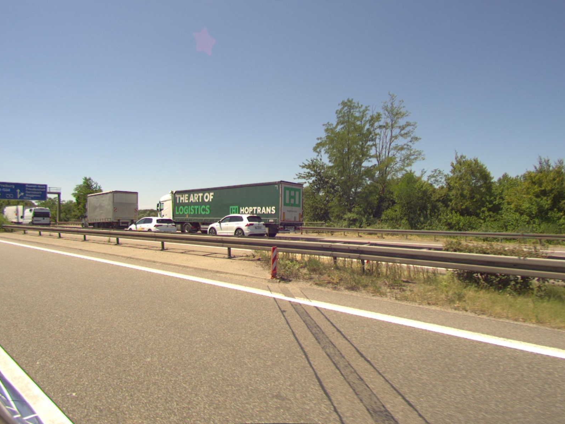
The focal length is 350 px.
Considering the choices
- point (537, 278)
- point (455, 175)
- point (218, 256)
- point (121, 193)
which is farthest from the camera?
point (121, 193)

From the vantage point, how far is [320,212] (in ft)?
81.4

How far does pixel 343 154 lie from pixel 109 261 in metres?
25.3

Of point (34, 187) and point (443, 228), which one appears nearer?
point (443, 228)

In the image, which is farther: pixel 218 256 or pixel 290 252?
pixel 218 256

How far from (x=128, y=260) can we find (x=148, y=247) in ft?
12.3

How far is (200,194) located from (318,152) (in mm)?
12125

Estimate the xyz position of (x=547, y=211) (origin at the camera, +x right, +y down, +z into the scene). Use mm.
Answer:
(17675, -58, 23537)

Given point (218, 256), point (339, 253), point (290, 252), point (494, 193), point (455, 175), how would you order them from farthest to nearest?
point (455, 175) → point (494, 193) → point (218, 256) → point (290, 252) → point (339, 253)

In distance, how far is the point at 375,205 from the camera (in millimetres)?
32775

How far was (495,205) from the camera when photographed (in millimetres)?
26602

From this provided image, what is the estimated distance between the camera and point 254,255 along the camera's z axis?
11.0 metres

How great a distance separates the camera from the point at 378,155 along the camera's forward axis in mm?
35603

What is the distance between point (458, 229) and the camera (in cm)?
2646

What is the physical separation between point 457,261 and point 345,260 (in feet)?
7.69

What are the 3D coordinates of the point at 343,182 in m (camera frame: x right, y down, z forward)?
(6.01, -2.88, 34.74)

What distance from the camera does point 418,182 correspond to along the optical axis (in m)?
30.7

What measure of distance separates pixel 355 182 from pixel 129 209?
70.0ft

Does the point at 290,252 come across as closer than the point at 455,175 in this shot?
Yes

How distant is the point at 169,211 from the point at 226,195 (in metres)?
8.68

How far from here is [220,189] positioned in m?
28.8

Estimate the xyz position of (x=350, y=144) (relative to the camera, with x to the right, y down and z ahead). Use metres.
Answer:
(6.80, -6.59, 35.26)

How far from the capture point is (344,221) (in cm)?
3557
